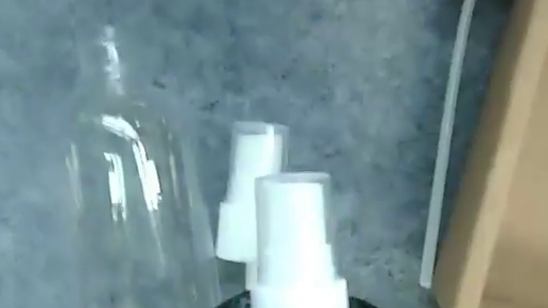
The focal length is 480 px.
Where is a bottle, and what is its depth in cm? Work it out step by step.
Position in the image: (150, 283)
Edge pixels: (76, 218), (201, 199)
Size in pixels = sqrt((201 - 76)**2 + (218 - 199)**2) = 126 px
True size ~ 4.6 cm
Distance from the camera = focal length * true size / size in pixels = 480 * 4.6 / 126 = 17.5 cm
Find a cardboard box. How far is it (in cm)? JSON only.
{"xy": [545, 262], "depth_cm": 14.7}
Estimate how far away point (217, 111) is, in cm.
15.9
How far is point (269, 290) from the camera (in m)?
0.11
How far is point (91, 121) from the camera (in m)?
0.17
